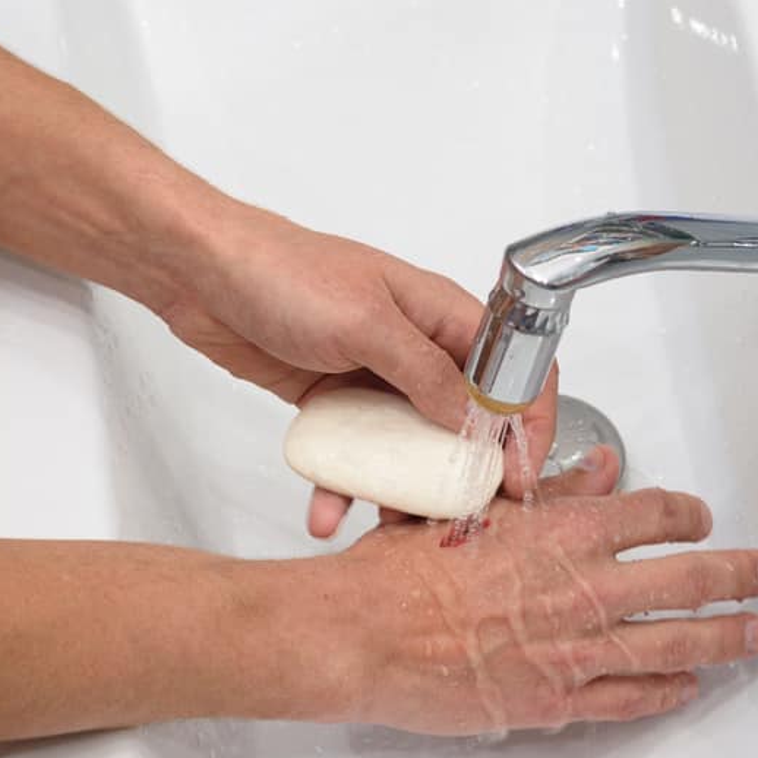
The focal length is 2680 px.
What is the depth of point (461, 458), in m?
1.03
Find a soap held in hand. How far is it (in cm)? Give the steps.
Pixel: (391, 455)
Edges: (291, 423), (496, 488)
Size in pixels = sqrt((496 - 291)^2 + (488 - 423)^2) = 215 px
Real size ≈ 8.3 cm
Depth = focal length * real size / size in pixels = 2680 * 8.3 / 215 = 103.5 cm
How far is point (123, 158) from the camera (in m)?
1.06
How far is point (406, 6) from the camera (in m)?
1.25
